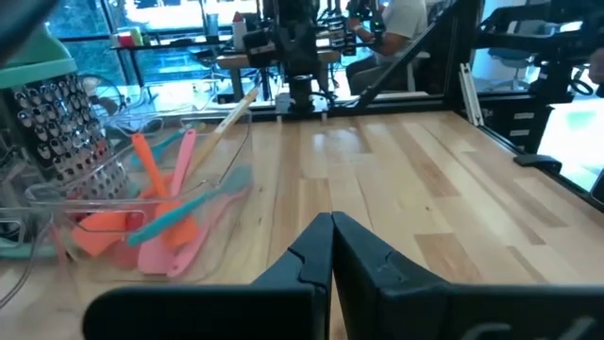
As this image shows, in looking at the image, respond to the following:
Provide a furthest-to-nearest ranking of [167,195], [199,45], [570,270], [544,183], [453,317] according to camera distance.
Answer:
[199,45]
[544,183]
[167,195]
[570,270]
[453,317]

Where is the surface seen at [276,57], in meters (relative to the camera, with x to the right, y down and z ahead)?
(-0.050, -0.214, 0.564)

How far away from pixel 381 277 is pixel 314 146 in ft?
1.73

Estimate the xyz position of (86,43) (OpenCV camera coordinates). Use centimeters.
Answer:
(-283.0, -167.4, 392.4)

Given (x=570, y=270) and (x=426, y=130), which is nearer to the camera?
(x=570, y=270)

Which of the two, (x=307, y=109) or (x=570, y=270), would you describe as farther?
(x=307, y=109)

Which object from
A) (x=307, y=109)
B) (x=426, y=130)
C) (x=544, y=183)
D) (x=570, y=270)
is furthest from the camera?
(x=307, y=109)

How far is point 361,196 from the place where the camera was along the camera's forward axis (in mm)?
424

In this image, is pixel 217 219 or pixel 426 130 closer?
pixel 217 219

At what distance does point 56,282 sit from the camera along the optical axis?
1.037 feet

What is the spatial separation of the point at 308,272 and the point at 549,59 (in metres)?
0.88

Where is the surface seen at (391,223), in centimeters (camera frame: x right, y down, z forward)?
(10.5, 6.1, 36.8)

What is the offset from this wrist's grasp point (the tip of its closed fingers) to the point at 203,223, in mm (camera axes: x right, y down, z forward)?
(-130, 41, 252)

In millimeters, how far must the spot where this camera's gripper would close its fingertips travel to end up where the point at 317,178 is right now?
366

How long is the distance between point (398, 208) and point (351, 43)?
32.2cm

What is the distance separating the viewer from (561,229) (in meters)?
0.34

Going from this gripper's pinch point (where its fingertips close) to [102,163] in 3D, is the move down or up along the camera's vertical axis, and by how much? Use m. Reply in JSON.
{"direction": "up", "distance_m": 0.030}

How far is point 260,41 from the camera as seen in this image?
55.4cm

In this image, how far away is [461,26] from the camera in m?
0.64

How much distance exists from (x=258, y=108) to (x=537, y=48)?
66.3 centimetres

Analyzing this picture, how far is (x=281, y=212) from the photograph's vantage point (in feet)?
1.32

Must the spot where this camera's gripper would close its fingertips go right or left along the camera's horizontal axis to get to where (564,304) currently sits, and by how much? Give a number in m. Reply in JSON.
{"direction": "right", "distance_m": 0.021}

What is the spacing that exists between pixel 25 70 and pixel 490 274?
49.2 centimetres

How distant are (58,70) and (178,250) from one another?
23.5 cm

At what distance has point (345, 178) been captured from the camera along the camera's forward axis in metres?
0.47

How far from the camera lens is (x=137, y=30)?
3784 millimetres

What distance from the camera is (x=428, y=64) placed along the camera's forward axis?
0.73 meters
